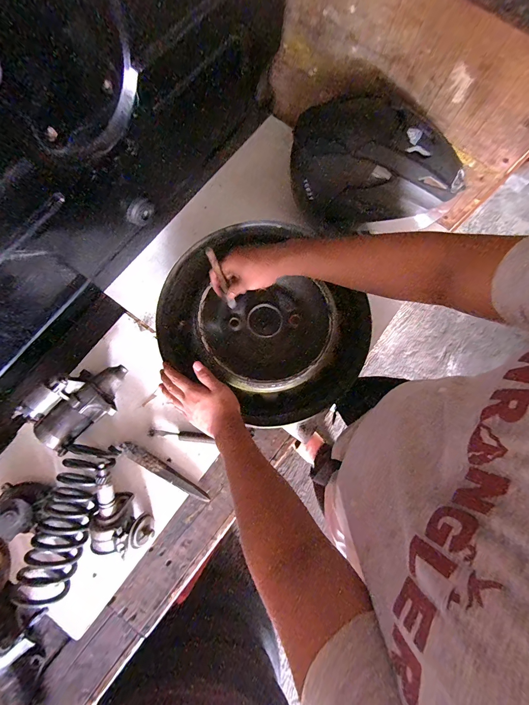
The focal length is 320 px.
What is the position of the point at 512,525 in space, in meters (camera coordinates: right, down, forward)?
(0.143, 0.099, 0.181)

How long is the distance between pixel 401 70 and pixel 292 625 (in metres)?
0.847

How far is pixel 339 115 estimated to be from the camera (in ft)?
1.789

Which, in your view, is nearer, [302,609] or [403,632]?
[403,632]

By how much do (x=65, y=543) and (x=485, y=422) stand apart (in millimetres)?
696

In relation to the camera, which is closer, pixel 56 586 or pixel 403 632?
pixel 403 632

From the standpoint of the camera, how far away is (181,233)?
764 mm

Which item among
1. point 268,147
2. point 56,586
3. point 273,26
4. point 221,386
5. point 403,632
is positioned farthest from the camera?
point 268,147

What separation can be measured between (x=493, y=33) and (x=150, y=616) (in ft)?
3.734

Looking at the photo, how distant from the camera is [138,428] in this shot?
666 millimetres

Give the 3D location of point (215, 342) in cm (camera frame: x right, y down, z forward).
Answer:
(-8.9, -1.8, 57.0)

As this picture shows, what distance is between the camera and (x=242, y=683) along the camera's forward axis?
0.702 meters

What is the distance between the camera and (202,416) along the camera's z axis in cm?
49.4

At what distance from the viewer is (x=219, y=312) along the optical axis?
577 mm

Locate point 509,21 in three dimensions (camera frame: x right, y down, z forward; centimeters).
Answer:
(35.8, -48.3, 46.2)

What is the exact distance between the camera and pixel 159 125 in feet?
2.202

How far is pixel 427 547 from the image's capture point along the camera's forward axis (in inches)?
8.25

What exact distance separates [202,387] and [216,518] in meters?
0.329

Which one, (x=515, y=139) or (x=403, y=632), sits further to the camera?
(x=515, y=139)

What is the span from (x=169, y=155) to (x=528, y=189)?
6.011ft

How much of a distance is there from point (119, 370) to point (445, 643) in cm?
63.3

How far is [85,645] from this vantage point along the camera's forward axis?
61.9 centimetres

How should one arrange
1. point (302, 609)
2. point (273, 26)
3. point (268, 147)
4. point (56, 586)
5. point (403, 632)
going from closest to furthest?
point (403, 632)
point (302, 609)
point (56, 586)
point (273, 26)
point (268, 147)
